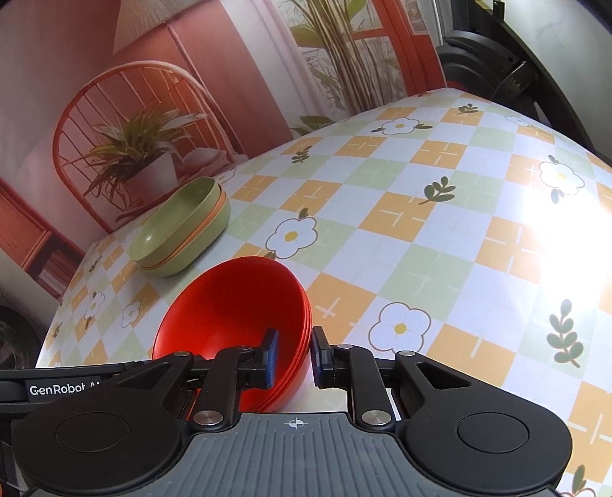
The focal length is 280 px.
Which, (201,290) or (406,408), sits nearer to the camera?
(406,408)

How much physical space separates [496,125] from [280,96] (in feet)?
1.386

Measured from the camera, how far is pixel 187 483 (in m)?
0.037

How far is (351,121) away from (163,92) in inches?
14.89

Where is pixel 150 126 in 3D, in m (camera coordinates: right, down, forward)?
(-0.305, -0.300, 0.503)

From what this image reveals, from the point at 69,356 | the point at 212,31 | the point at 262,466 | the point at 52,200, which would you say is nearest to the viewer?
the point at 262,466

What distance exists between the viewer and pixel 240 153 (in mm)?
604

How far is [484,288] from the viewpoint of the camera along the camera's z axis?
16.9 centimetres

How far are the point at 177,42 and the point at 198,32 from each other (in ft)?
0.147

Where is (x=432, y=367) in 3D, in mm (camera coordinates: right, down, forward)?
(44, 32, 78)

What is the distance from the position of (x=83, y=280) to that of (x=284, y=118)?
1.849ft

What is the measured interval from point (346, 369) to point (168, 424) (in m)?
0.060

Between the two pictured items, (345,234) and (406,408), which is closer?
(406,408)

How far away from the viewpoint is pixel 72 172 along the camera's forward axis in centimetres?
49.7

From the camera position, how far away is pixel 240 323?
0.191 metres

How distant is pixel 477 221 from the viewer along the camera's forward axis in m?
0.204

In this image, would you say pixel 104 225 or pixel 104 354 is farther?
pixel 104 225

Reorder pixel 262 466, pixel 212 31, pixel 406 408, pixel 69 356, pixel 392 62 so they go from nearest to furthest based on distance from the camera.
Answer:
pixel 262 466 → pixel 406 408 → pixel 69 356 → pixel 212 31 → pixel 392 62

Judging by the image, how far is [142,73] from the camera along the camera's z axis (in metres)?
0.411

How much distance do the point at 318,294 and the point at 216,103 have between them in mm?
489

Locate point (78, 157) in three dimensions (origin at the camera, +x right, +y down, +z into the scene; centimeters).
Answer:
(-49.0, -24.9, 48.1)

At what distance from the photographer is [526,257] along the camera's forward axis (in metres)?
0.164

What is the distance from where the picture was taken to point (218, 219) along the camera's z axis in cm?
32.9
